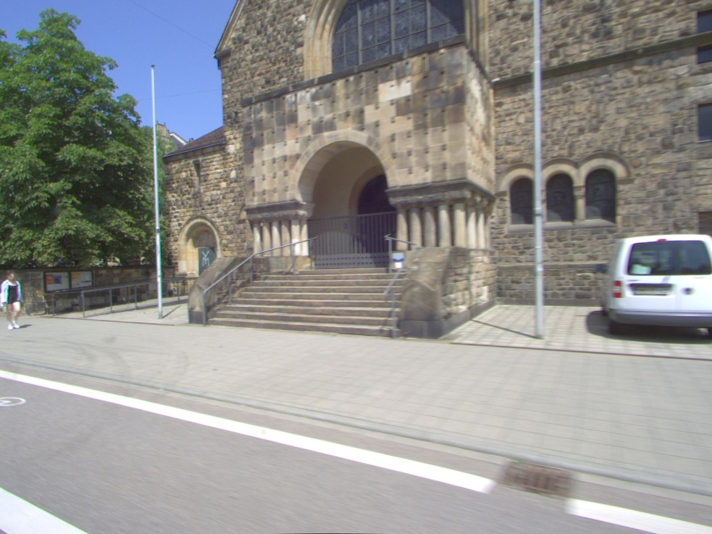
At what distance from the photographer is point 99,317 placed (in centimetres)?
1460

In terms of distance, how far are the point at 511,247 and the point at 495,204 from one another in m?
1.41

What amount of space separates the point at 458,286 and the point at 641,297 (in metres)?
3.42

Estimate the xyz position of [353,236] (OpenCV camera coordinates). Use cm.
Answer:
(-9, -108, 1604)

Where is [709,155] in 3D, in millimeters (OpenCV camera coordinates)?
(8997, -2740, 11831)

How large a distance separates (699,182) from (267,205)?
1194cm

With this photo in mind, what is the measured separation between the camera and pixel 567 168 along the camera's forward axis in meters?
13.3

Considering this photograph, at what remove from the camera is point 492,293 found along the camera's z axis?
533 inches

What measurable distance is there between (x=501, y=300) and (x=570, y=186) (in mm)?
3854

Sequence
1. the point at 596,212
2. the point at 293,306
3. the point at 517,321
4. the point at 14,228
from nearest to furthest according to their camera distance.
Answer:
the point at 517,321, the point at 293,306, the point at 596,212, the point at 14,228

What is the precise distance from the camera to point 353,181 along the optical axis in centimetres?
1600

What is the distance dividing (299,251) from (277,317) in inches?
125

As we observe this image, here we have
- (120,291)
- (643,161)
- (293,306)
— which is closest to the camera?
(293,306)

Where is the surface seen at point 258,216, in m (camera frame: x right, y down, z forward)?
(-3.21, -1.59, 14.26)

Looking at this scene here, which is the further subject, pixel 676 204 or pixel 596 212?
pixel 596 212

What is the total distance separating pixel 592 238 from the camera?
13.0 meters

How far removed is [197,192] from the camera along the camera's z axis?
68.3ft

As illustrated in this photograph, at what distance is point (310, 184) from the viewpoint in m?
14.0

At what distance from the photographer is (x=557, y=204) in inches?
543

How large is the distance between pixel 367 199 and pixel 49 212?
12110 mm

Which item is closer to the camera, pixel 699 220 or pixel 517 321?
pixel 517 321

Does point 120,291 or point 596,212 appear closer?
point 596,212

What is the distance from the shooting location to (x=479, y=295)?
1207cm
